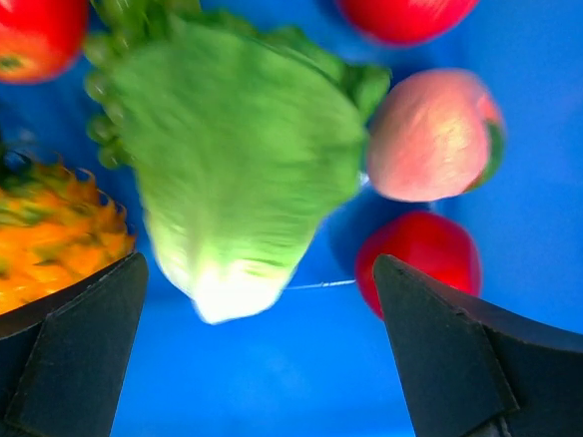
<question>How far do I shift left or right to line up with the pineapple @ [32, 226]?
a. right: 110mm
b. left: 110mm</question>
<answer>b</answer>
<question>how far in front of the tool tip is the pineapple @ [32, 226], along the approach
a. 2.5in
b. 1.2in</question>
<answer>b</answer>
